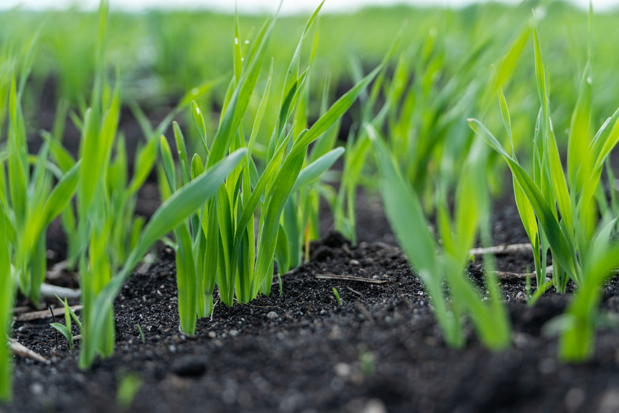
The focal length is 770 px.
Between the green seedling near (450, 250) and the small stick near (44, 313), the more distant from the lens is the small stick.
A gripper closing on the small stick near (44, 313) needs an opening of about 5 millimeters.
